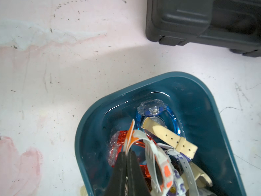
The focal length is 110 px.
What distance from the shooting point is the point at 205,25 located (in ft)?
0.450

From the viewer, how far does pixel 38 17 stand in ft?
0.529

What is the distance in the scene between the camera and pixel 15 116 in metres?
0.158

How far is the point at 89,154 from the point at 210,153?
0.163m

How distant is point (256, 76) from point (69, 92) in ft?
1.110

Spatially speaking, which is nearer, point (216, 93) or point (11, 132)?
point (11, 132)

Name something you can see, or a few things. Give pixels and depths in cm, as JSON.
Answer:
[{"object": "watch", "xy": [160, 165], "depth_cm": 9.9}]

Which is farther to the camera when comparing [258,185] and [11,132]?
[258,185]

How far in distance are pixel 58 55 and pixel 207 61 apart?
252 mm

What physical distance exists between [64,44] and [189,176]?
252mm

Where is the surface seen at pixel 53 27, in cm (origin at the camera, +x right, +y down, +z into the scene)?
(-12.0, -10.3, 16.4)

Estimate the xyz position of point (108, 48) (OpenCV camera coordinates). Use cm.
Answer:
(-3.6, -7.5, 17.7)

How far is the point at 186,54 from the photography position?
0.197m

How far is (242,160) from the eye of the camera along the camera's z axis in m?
0.215

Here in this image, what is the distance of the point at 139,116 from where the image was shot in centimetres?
15.8

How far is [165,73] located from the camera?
124mm

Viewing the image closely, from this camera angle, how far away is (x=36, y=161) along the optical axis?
0.536 feet
